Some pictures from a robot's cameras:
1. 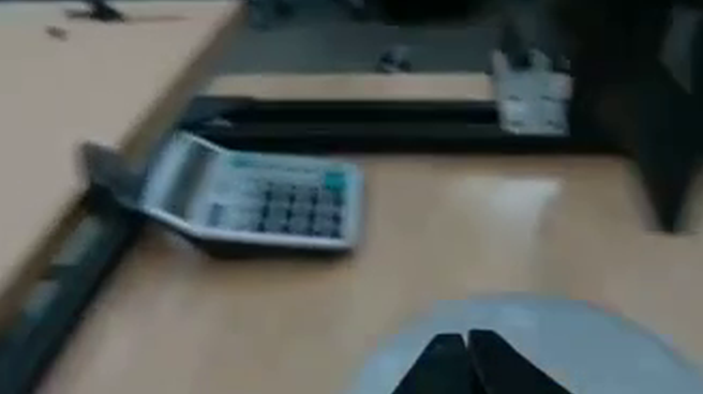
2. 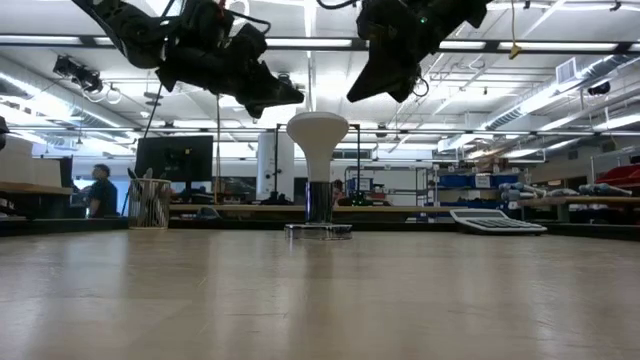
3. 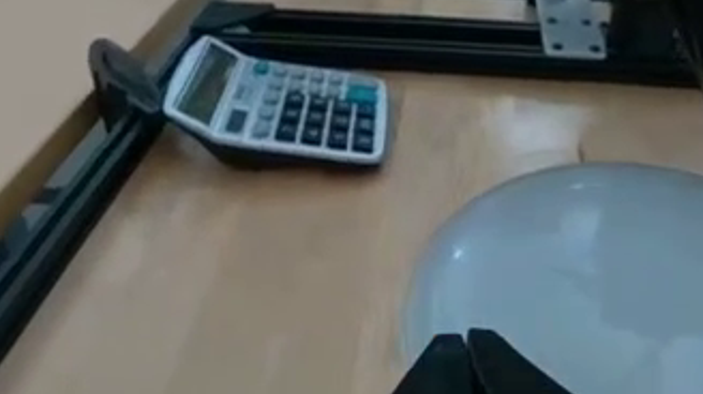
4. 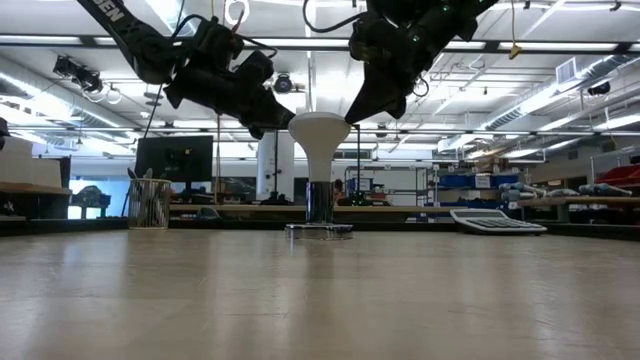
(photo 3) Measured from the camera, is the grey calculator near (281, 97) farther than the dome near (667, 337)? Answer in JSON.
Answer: {"result": true}
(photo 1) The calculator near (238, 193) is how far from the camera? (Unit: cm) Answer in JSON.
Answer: {"result_cm": 51.9}
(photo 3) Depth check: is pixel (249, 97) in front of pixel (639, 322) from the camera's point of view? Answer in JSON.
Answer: {"result": false}
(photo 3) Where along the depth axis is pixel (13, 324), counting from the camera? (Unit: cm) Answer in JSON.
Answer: {"result_cm": 34.5}
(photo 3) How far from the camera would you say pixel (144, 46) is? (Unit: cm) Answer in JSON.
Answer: {"result_cm": 63.4}
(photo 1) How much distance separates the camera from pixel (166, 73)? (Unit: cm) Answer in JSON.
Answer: {"result_cm": 79.3}
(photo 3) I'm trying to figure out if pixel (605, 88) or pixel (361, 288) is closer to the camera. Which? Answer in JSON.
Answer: {"result": "pixel (361, 288)"}
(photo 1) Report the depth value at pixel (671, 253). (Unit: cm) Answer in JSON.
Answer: {"result_cm": 46.9}
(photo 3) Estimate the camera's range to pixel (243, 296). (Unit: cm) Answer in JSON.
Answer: {"result_cm": 36.7}
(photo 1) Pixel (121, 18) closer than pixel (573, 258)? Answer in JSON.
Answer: {"result": false}
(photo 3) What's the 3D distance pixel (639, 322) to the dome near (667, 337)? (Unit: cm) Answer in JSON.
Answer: {"result_cm": 0.5}
